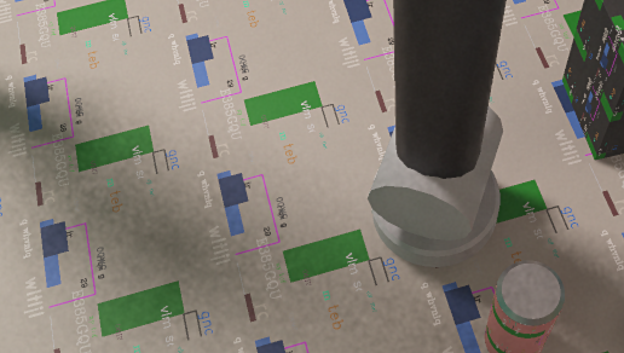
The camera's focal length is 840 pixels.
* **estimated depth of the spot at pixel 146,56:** 94.7 centimetres
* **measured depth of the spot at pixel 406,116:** 62.2 centimetres
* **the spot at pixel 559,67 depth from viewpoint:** 88.4 centimetres
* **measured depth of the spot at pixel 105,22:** 97.5 centimetres
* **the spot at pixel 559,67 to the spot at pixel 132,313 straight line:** 50.3 centimetres
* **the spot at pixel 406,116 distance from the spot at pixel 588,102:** 27.5 centimetres
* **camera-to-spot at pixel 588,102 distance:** 80.8 centimetres
